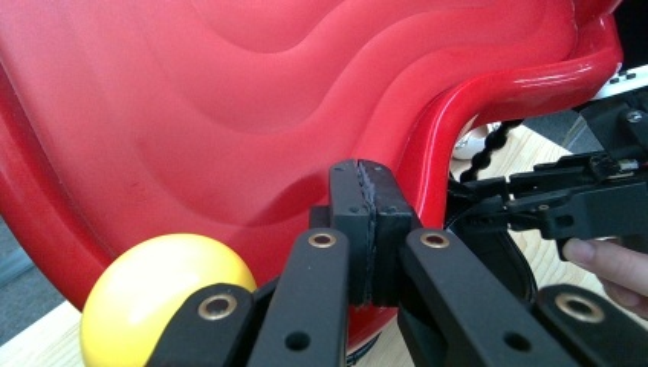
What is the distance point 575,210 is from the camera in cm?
19.5

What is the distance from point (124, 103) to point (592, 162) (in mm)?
260

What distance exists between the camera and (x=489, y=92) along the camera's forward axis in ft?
0.50

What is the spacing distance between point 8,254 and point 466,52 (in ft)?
4.86

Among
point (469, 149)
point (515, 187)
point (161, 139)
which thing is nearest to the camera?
point (161, 139)

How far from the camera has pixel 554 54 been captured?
0.19m

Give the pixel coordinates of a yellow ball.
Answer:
[164,298]

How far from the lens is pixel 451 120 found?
142 mm

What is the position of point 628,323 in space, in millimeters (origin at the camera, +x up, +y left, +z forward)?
(-22, -47, 51)

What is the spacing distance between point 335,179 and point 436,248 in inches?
1.58

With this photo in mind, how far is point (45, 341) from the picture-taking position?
367 mm

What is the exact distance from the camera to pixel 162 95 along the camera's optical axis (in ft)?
0.40

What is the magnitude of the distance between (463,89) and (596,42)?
0.11 metres

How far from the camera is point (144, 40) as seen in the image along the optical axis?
118 millimetres

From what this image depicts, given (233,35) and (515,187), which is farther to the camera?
(515,187)

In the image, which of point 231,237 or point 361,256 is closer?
point 361,256

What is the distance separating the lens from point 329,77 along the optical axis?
146 millimetres

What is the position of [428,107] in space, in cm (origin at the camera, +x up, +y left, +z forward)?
(3.5, -4.8, 15.2)
